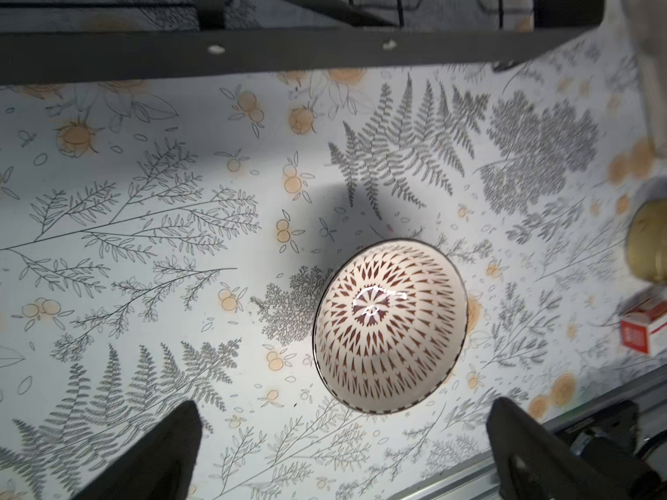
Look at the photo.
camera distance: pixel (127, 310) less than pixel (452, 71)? Yep
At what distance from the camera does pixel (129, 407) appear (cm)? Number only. 21.3
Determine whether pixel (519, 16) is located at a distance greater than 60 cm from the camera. Nope
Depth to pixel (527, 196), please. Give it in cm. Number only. 28.6
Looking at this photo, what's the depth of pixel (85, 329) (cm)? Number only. 19.9
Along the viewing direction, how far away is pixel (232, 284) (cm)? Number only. 22.1
